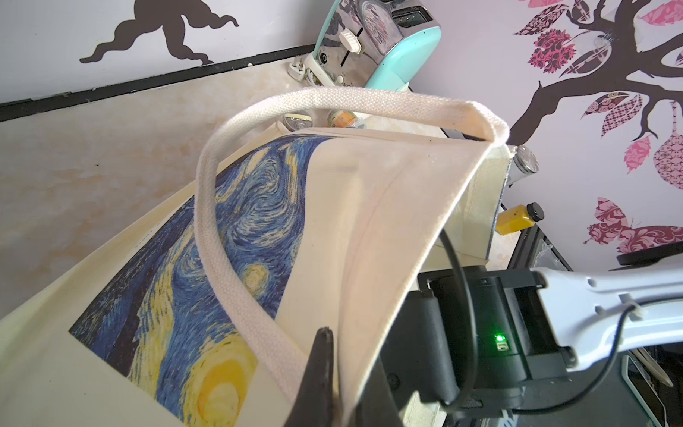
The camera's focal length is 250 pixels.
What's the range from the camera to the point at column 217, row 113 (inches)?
16.9 in.

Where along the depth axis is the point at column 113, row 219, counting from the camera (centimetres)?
31.4 cm.

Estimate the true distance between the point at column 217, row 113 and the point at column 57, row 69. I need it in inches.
7.9 in.

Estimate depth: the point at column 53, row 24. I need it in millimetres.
293 mm.

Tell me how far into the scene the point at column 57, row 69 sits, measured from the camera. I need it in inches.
12.8 in.

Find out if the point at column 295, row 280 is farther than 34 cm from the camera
No.

